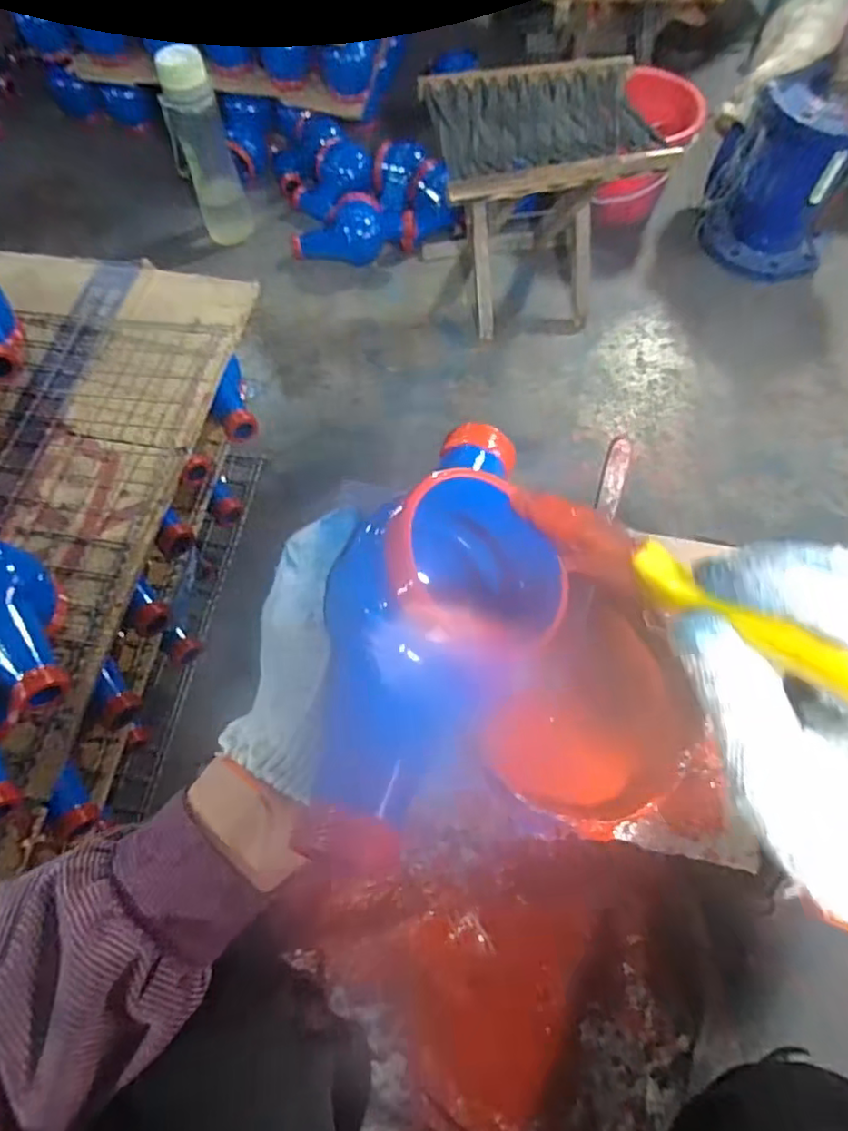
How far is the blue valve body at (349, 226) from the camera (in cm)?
106.0
